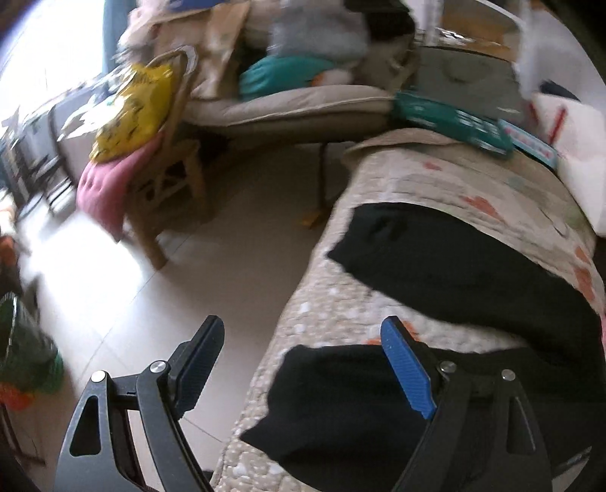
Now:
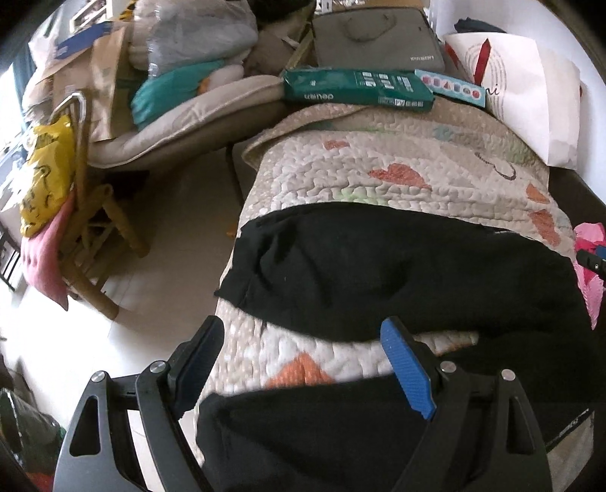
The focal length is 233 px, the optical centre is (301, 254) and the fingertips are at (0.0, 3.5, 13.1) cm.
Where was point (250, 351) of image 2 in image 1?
[351, 312]
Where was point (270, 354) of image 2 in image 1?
[374, 317]
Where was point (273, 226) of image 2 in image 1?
[387, 213]
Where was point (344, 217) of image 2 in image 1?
[444, 224]
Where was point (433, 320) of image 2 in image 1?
[500, 324]
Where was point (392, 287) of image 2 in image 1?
[474, 290]
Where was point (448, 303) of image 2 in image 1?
[512, 313]
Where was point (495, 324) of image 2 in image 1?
[544, 342]
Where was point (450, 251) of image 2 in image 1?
[517, 276]
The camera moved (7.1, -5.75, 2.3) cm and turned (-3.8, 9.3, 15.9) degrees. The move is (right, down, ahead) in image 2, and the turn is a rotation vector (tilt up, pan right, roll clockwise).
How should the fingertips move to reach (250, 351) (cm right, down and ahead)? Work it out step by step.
In image 1: (351, 312)
Lens distortion: too large to triangulate
Estimated depth: about 19.5 cm
Right of the camera: about -4.7 cm
Down from the camera: about 8.8 cm
Offset = (right, down, depth) - fingertips = (-4.7, 8.8, 19.5) - (0.0, 3.5, 13.1) = (-4.7, 5.3, 6.4) cm
Between the fingers? no
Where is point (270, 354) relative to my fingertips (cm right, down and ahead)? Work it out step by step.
In image 1: (374, 317)
Lens distortion: too large to triangulate
Estimated depth: about 18.7 cm
Right of the camera: about -2.7 cm
Down from the camera: about 8.6 cm
Offset = (right, down, depth) - fingertips = (-2.7, 8.6, 18.7) - (0.0, 3.5, 13.1) = (-2.7, 5.1, 5.6) cm
Between the fingers? no
